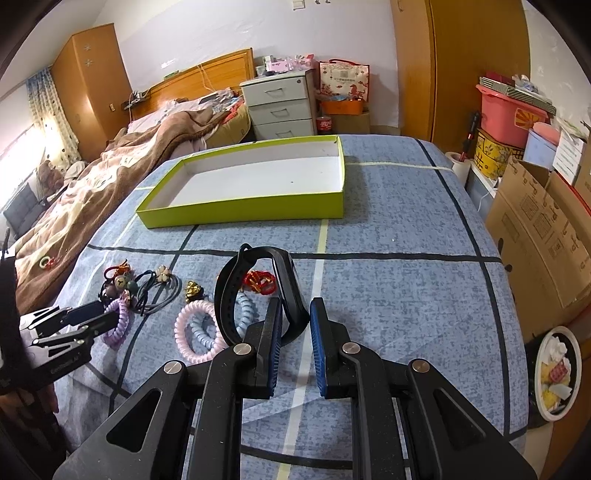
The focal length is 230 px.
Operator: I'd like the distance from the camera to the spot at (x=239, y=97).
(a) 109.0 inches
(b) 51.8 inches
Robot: (b)
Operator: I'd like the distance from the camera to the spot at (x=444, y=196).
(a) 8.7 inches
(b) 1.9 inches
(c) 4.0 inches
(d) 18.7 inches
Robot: (a)
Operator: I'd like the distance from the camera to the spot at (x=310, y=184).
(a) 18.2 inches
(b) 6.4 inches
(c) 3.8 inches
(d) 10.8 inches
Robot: (d)
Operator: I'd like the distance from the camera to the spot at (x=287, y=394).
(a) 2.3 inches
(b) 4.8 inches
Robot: (b)
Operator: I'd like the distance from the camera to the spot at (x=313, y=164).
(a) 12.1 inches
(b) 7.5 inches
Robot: (a)
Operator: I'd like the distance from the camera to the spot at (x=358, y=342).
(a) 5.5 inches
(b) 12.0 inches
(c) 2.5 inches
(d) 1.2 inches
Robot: (a)
